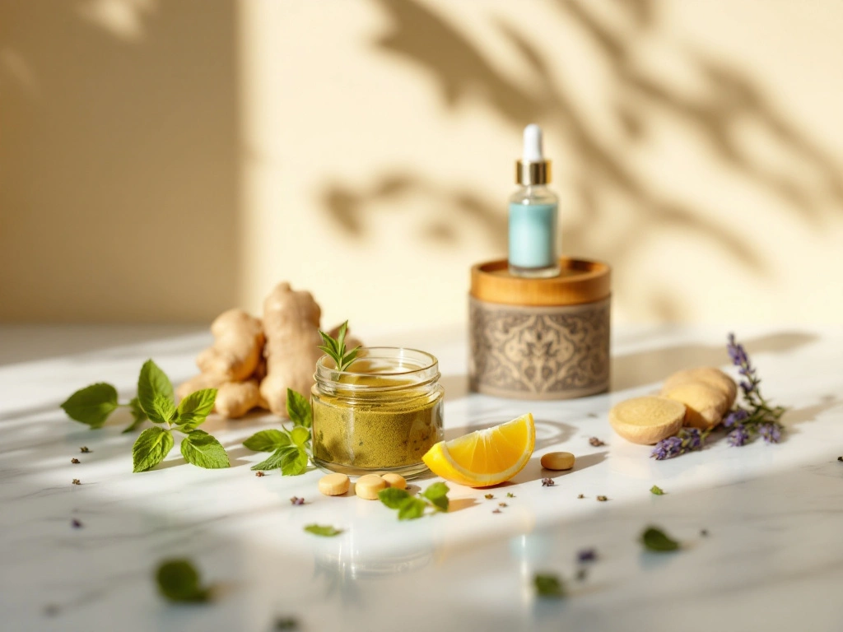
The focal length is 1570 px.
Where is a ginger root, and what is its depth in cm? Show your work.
Pixel: (289, 346)
Edges: (284, 416), (289, 285)
Span in pixels = √((289 − 284)² + (416 − 285)²) = 131 px
Physical span ≈ 8.2 cm
Distance = focal length × physical span / span in pixels = 1570 × 8.2 / 131 = 98.3 cm
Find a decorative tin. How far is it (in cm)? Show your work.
Pixel: (539, 332)
Edges: (470, 344), (608, 318)
Span in pixels = √((608 − 470)² + (344 − 318)²) = 140 px
Physical span ≈ 8.9 cm
Distance = focal length × physical span / span in pixels = 1570 × 8.9 / 140 = 99.8 cm
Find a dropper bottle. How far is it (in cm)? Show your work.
Pixel: (533, 214)
Edges: (533, 125), (534, 276)
Span in pixels = √((534 − 533)² + (276 − 125)²) = 151 px
Physical span ≈ 9.7 cm
Distance = focal length × physical span / span in pixels = 1570 × 9.7 / 151 = 100.9 cm
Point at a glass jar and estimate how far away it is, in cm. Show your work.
Pixel: (377, 411)
Edges: (313, 455), (437, 371)
Span in pixels = √((437 − 313)² + (455 − 371)²) = 150 px
Physical span ≈ 8.3 cm
Distance = focal length × physical span / span in pixels = 1570 × 8.3 / 150 = 86.9 cm
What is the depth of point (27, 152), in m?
1.19
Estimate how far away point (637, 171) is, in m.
1.17
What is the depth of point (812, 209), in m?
1.16
